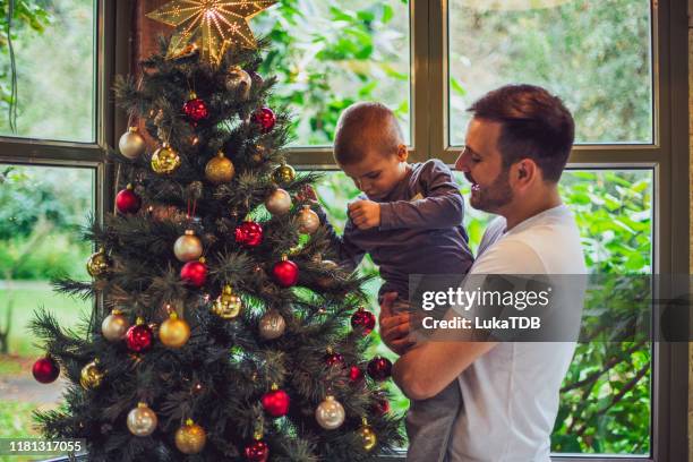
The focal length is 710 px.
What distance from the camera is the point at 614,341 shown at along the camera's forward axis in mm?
2303

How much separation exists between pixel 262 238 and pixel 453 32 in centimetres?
118

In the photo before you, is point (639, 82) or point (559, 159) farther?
point (639, 82)

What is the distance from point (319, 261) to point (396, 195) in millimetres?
405

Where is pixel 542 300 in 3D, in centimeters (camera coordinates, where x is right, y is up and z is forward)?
(46, -16, 164)

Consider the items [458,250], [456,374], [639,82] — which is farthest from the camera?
[639,82]

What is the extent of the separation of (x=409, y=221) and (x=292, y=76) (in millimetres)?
1142

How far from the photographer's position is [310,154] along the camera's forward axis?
2.33m

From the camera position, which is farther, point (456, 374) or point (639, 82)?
point (639, 82)

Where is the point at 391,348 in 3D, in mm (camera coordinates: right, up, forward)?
(115, -302, 1826)

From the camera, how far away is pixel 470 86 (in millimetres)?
2357

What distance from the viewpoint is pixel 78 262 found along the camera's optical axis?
7.15 feet

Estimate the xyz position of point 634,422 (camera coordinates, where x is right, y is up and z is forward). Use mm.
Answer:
(931, -620, 2293)

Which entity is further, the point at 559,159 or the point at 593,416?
the point at 593,416

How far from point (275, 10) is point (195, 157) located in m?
1.29

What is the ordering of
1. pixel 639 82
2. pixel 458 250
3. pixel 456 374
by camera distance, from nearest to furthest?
pixel 456 374, pixel 458 250, pixel 639 82

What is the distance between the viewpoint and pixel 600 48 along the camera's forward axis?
7.58 ft

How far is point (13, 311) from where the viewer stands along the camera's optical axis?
204cm

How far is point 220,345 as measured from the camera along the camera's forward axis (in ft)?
5.07

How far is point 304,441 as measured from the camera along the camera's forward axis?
1504 mm

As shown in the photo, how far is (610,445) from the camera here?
2.30m

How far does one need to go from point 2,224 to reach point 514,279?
142 cm

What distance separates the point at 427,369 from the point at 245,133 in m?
0.68
